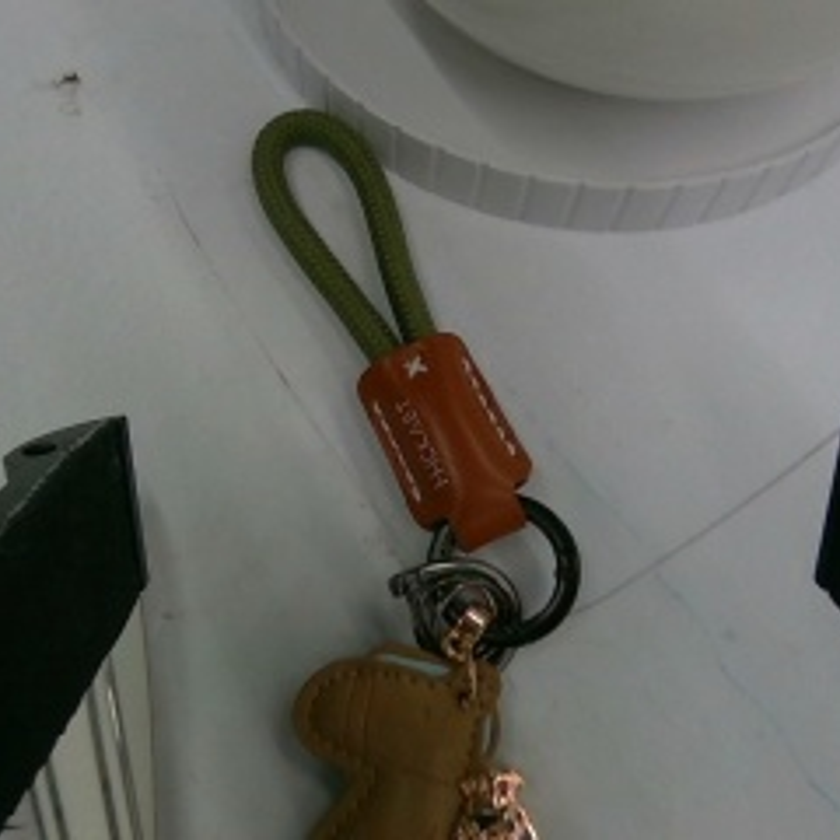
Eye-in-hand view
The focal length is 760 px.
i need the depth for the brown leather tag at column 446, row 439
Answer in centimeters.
about 13.9 centimeters

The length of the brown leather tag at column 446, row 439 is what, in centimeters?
about 3.9 centimeters

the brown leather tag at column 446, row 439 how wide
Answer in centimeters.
about 2.2 centimeters

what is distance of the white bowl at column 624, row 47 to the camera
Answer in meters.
about 0.128 meters

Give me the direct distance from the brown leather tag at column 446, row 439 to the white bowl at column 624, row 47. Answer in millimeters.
about 74 millimeters

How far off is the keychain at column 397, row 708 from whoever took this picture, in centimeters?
about 12.7 centimeters

